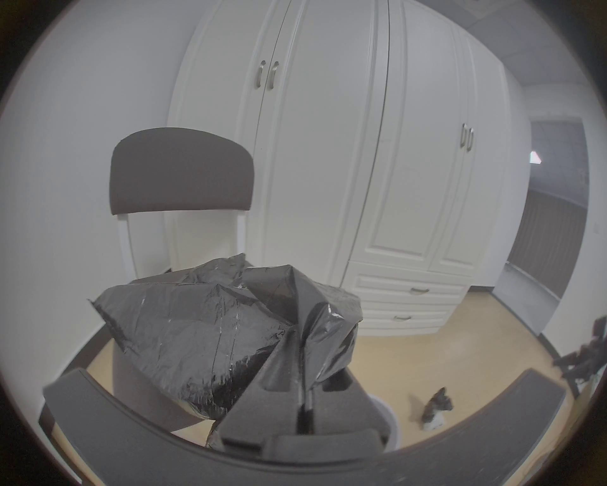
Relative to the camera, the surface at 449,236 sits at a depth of 57.1 cm.
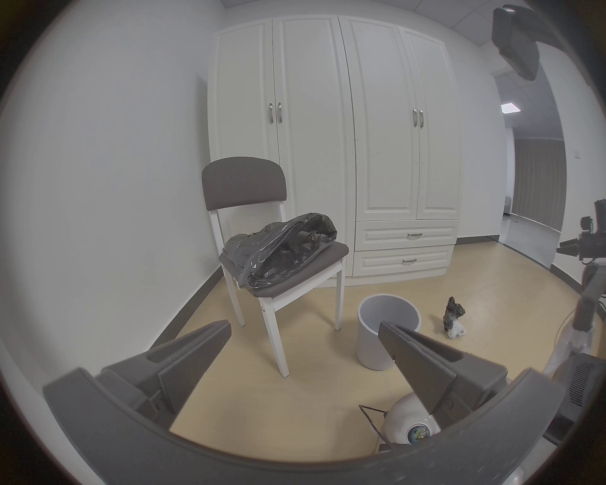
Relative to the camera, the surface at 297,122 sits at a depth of 71.9 cm.
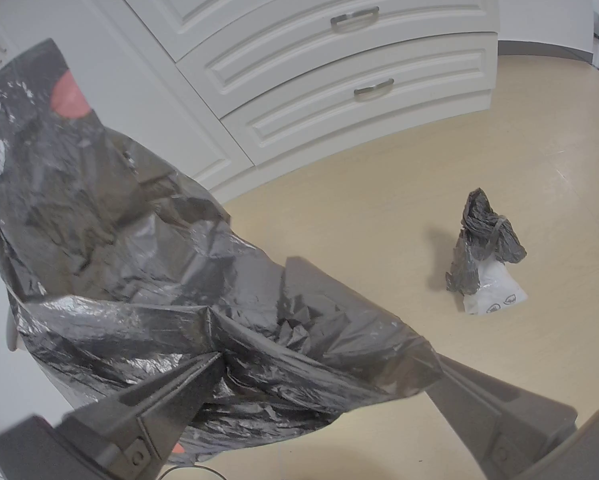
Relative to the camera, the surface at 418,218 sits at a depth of 39.8 cm.
